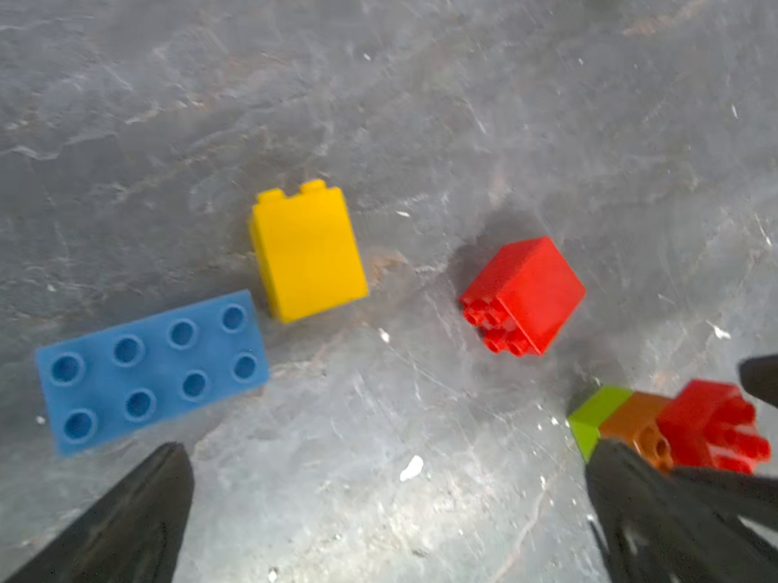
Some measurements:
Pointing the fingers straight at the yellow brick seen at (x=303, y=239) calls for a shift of 1.2 in to the left and 0.7 in up.
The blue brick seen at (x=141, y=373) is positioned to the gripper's left.
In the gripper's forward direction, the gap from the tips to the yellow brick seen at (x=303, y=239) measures 2.8 in.
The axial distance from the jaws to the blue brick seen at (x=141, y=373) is 1.6 in.
